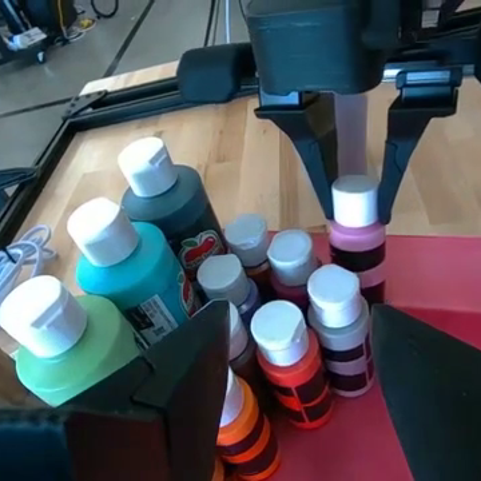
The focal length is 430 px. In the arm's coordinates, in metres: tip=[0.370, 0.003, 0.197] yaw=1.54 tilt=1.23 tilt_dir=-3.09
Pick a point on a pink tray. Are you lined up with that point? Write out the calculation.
Pink tray: pixel (478, 285)
Going straight down, the gripper lands: below the picture
Error right in the picture ~ 0.103 m
Error up in the picture ~ 0.131 m
Picture right, in the arm's axes = (cos(yaw), sin(yaw)) = (cos(1.54), sin(1.54)) = (0.031, 1.000)
Picture up, in the arm's axes = (-sin(yaw), cos(yaw)) = (-1.000, 0.031)
Move = error right * picture right + error up * picture up = 0.103 * (0.031, 1.000) + 0.131 * (-1.000, 0.031) = (-0.128, 0.107) m
New position = tip + move = (0.370, 0.003) + (-0.128, 0.107) = (0.242, 0.110) m
Length of the move = sqrt((-0.128)**2 + 0.107**2) = 0.167 m
Lined up (within 0.02 m)? 0.167 >= 0.02, so no
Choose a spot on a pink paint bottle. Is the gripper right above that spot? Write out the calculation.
Pink paint bottle: pixel (357, 231)
Going straight down, the gripper lands: below the picture
Error right in the picture ~ 0.027 m
Error up in the picture ~ 0.121 m
Picture right, in the arm's axes = (cos(yaw), sin(yaw)) = (cos(1.54), sin(1.54)) = (0.031, 1.000)
Picture up, in the arm's axes = (-sin(yaw), cos(yaw)) = (-1.000, 0.031)
Move = error right * picture right + error up * picture up = 0.027 * (0.031, 1.000) + 0.121 * (-1.000, 0.031) = (-0.120, 0.031) m
New position = tip + move = (0.370, 0.003) + (-0.120, 0.031) = (0.250, 0.034) m
Length of the move = sqrt((-0.120)**2 + 0.031**2) = 0.124 m
Lined up (within 0.02 m)? 0.124 >= 0.02, so no
